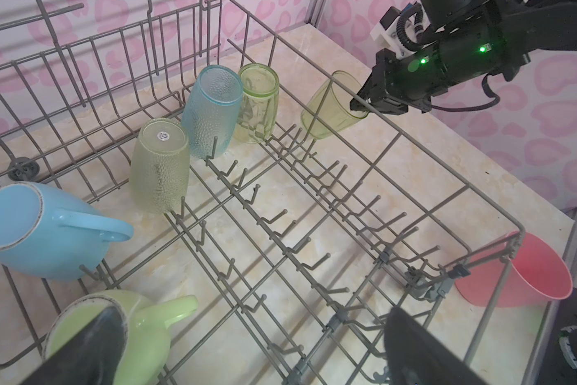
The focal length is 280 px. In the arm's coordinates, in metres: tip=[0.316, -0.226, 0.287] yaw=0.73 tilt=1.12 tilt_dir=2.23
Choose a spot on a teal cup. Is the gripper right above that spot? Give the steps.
Teal cup: at (43, 233)
Spot straight below the gripper: (211, 371)
Error right in the picture ≈ -0.157 m
Error up in the picture ≈ 0.085 m
Picture right, in the arm's axes = (cos(yaw), sin(yaw)) = (cos(0.73), sin(0.73)) = (0.745, 0.667)
Picture up, in the arm's axes = (-sin(yaw), cos(yaw)) = (-0.667, 0.745)
Move = error right × picture right + error up × picture up = -0.157 × (0.745, 0.667) + 0.085 × (-0.667, 0.745) = (-0.174, -0.041) m
New position = tip + move = (0.316, -0.226) + (-0.174, -0.041) = (0.142, -0.267) m
Length of the move = √((-0.174)² + (-0.041)²) = 0.179 m
Lined up (within 0.02 m)? 0.179 ≥ 0.02, so no
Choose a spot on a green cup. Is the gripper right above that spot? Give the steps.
Green cup: at (147, 318)
Spot straight below the gripper: (211, 371)
Error right in the picture ≈ -0.057 m
Error up in the picture ≈ 0.026 m
Picture right, in the arm's axes = (cos(yaw), sin(yaw)) = (cos(0.73), sin(0.73)) = (0.745, 0.667)
Picture up, in the arm's axes = (-sin(yaw), cos(yaw)) = (-0.667, 0.745)
Move = error right × picture right + error up × picture up = -0.057 × (0.745, 0.667) + 0.026 × (-0.667, 0.745) = (-0.060, -0.019) m
New position = tip + move = (0.316, -0.226) + (-0.060, -0.019) = (0.256, -0.245) m
Length of the move = √((-0.060)² + (-0.019)²) = 0.063 m
Lined up (within 0.02 m)? 0.063 ≥ 0.02, so no
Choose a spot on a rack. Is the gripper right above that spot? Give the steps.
Rack: at (65, 145)
Spot straight below the gripper: (211, 371)
Error right in the picture ≈ -0.234 m
Error up in the picture ≈ 0.251 m
Picture right, in the arm's axes = (cos(yaw), sin(yaw)) = (cos(0.73), sin(0.73)) = (0.745, 0.667)
Picture up, in the arm's axes = (-sin(yaw), cos(yaw)) = (-0.667, 0.745)
Move = error right × picture right + error up × picture up = -0.234 × (0.745, 0.667) + 0.251 × (-0.667, 0.745) = (-0.342, 0.031) m
New position = tip + move = (0.316, -0.226) + (-0.342, 0.031) = (-0.026, -0.195) m
Length of the move = √((-0.342)² + 0.031²) = 0.343 m
Lined up (within 0.02 m)? 0.343 ≥ 0.02, so no
